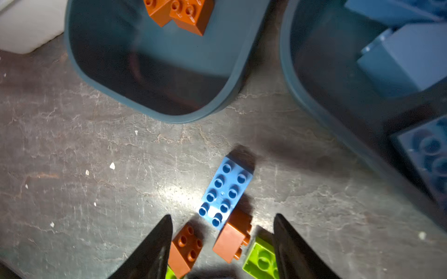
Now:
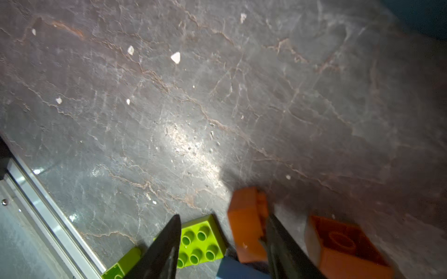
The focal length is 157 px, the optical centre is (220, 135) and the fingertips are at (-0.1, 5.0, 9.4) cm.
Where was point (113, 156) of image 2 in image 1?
[97, 246]
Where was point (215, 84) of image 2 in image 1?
[137, 172]
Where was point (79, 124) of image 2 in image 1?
[69, 234]
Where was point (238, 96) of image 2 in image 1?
[150, 172]
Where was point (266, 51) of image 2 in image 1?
[153, 143]
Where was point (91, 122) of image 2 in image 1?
[77, 229]
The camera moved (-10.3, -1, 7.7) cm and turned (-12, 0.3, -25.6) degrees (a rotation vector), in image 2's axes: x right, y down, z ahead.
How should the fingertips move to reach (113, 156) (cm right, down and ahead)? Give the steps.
In image 1: (97, 246)
Lens distortion: small
Corrected for the turn = (97, 246) rotated by (12, -0.3, 25.6) degrees = (79, 147)
Disparity in x = 79 − 113 = -34 px
Pixels from centre = 79 − 220 = -141 px
Depth = (focal length × move right − pixels from centre × move ahead) ÷ disparity = (157 × (-10.3) − (-141) × 7.7) ÷ (-34) = (-1617.1 − (-1085.7)) ÷ (-34) = -531.4 ÷ (-34) = 15.6 cm
Right of the camera ≈ -10.7 cm
Down from the camera ≈ 1.9 cm
From the fingertips = (right, down, depth) − fingertips = (-10.7, 1.9, 15.6) − (-0.1, 5.0, 9.4) = (-10.6, -3.1, 6.2) cm
Would closing now pinch that exact spot? no
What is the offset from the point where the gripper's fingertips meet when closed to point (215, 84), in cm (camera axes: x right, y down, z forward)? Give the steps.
In image 1: (137, 172)
Lens distortion: small
Corrected for the turn = (137, 172) rotated by (12, -0.3, 25.6) degrees = (136, 100)
Disparity in x = 136 − 215 = -79 px
Pixels from centre = 136 − 220 = -84 px
Depth = (focal length × move right − pixels from centre × move ahead) ÷ disparity = (157 × (-10.3) − (-84) × 7.7) ÷ (-79) = (-1617.1 − (-646.8)) ÷ (-79) = -970.3 ÷ (-79) = 12.3 cm
Right of the camera ≈ -0.4 cm
Down from the camera ≈ -3.7 cm
From the fingertips = (right, down, depth) − fingertips = (-0.4, -3.7, 12.3) − (-0.1, 5.0, 9.4) = (-0.3, -8.7, 2.9) cm
Would closing now pinch that exact spot? no
